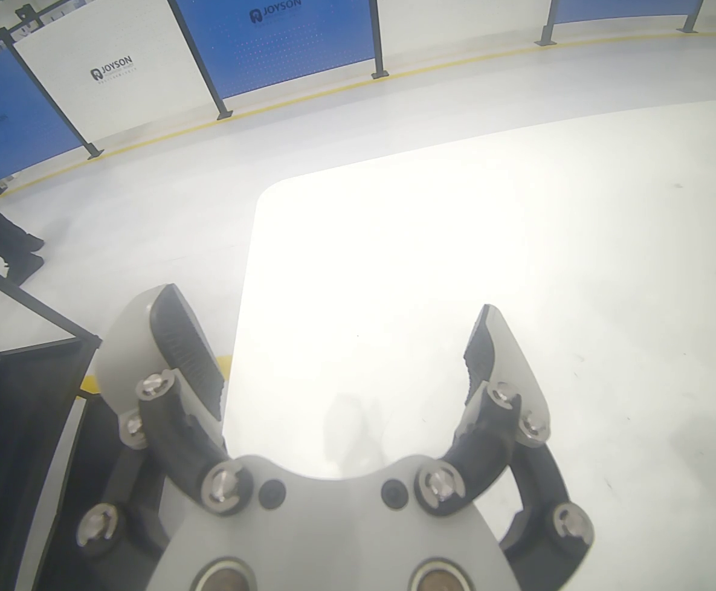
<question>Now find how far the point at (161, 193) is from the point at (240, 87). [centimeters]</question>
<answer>127 cm.</answer>
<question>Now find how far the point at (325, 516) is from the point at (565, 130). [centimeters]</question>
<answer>54 cm.</answer>
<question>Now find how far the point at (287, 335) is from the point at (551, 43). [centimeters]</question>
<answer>350 cm.</answer>
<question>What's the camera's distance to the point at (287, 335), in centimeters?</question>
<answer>29 cm.</answer>
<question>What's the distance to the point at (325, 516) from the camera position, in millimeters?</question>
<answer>55 mm.</answer>
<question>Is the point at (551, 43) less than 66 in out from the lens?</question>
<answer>No.</answer>
